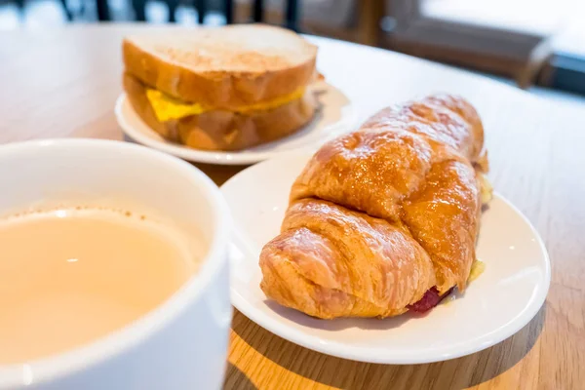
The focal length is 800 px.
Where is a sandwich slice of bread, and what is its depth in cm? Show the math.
Position in the image: (222, 85)
Endpoints: (123, 81), (310, 87)
Span in pixels = sqrt((310 - 123)^2 + (87 - 81)^2) = 187 px
Real span: about 12.5 cm
Depth = focal length * real span / span in pixels = 800 * 12.5 / 187 = 53.5 cm
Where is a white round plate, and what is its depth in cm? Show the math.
Position in the image: (400, 333)
Endpoints: (230, 252), (537, 310)
Span in pixels = sqrt((537 - 230)^2 + (310 - 252)^2) = 312 px
Real span: about 14.8 cm
Depth = focal length * real span / span in pixels = 800 * 14.8 / 312 = 37.9 cm
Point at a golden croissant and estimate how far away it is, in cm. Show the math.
Position in the image: (382, 215)
Endpoints: (292, 307), (478, 116)
Span in pixels = sqrt((478 - 292)^2 + (307 - 116)^2) = 267 px
Real span: about 13.1 cm
Depth = focal length * real span / span in pixels = 800 * 13.1 / 267 = 39.3 cm
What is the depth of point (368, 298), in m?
0.363
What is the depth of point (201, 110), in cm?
52.2
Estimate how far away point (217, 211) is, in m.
0.278
